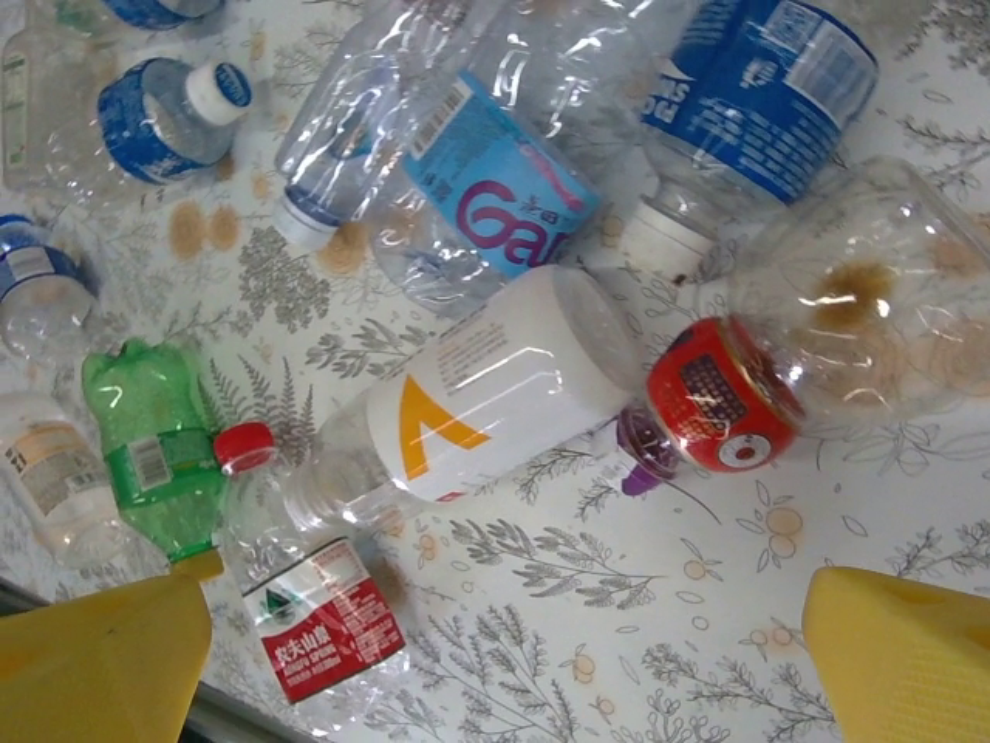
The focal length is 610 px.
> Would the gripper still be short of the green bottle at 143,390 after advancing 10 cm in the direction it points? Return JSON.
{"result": true}
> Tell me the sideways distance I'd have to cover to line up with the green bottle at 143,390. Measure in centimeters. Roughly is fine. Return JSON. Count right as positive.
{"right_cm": -22}
